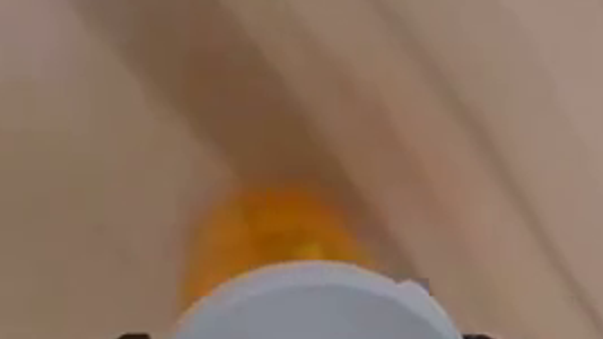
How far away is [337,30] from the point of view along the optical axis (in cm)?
15.9

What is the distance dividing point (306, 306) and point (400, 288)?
0.041 ft

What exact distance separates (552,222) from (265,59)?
0.08 metres

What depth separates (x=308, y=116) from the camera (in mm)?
162

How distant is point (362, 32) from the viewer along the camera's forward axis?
15.9cm

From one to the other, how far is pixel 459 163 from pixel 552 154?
0.02m

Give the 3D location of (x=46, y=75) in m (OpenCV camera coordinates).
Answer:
(-0.054, -0.020, 0.154)

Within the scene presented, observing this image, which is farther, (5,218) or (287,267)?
(5,218)

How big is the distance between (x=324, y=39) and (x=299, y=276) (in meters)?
0.08

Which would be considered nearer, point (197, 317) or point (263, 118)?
point (197, 317)

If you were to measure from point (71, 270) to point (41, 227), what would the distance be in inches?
0.46

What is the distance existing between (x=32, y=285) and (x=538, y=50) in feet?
0.41

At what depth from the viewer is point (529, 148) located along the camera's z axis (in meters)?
0.17

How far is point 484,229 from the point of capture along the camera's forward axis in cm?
17.1

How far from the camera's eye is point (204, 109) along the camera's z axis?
15.9cm

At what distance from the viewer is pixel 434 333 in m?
0.09

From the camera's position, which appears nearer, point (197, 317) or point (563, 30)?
point (197, 317)

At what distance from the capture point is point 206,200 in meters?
0.16

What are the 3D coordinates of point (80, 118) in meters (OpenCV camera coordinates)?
(-0.048, -0.011, 0.156)

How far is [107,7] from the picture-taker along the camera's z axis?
0.501 feet

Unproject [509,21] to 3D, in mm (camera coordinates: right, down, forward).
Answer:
(44, -31, 162)
